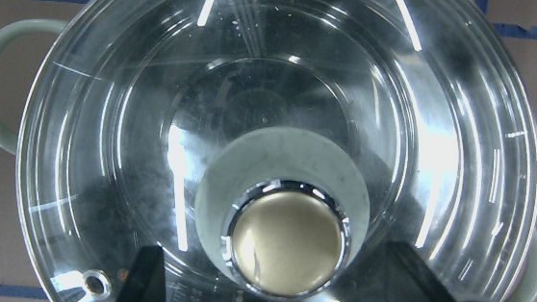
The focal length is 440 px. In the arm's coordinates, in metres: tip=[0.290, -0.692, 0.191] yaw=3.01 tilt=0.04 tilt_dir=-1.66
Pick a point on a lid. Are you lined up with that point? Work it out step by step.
Lid: at (264, 74)
Going straight down, the gripper lands at: (273, 263)
Error right in the image ≈ 0.003 m
Error up in the image ≈ 0.068 m
Image right, in the arm's axes = (cos(yaw), sin(yaw)) = (cos(3.01), sin(3.01)) = (-0.991, 0.131)
Image up, in the arm's axes = (-sin(yaw), cos(yaw)) = (-0.131, -0.991)
Move = error right · image right + error up · image up = 0.003 · (-0.991, 0.131) + 0.068 · (-0.131, -0.991) = (-0.012, -0.067) m
Goal = tip + move = (0.290, -0.692) + (-0.012, -0.067) = (0.278, -0.759) m
Distance to move = √((-0.012)² + (-0.067)²) = 0.068 m
Lined up (within 0.02 m)? 0.068 ≥ 0.02, so no
